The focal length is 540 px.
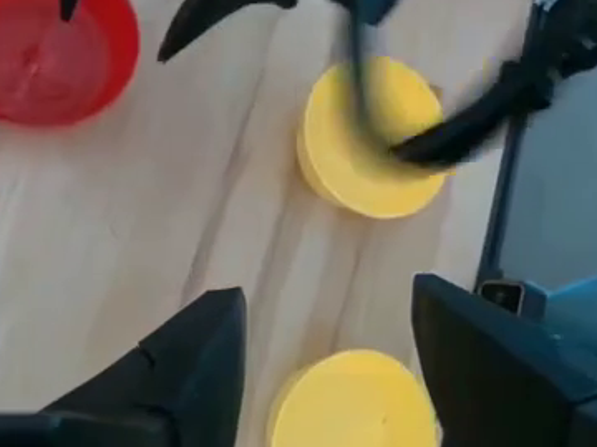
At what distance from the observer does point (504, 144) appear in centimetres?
49.0

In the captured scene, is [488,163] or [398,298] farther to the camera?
[488,163]

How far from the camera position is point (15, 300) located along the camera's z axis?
32.0cm

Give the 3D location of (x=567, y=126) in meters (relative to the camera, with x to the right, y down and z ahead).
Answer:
(0.880, -0.318, 1.776)

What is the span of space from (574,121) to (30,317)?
6.114 ft

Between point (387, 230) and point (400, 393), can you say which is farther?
point (387, 230)

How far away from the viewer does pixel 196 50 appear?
1.259ft

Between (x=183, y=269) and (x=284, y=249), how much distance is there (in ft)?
0.247

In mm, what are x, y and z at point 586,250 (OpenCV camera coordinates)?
(912, 86, 1743)

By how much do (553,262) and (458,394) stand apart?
1768 millimetres

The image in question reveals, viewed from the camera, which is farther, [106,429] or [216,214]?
[216,214]

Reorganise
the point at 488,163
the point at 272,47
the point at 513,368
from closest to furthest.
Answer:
the point at 513,368 < the point at 272,47 < the point at 488,163

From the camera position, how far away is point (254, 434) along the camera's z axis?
37.0cm

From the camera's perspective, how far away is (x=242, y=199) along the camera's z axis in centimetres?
38.5

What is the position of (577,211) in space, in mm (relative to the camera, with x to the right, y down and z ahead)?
(892, -41, 1750)

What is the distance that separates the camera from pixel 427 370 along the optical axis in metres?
0.100

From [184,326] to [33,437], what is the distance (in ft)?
0.154

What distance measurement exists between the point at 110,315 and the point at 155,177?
0.312 feet

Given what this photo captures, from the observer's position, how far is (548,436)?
6.5 centimetres

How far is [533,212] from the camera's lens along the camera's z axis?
5.491 ft

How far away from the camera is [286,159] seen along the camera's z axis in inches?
15.82

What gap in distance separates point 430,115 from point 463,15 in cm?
14.2

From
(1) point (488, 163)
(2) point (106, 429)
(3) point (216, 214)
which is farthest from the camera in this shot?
(1) point (488, 163)
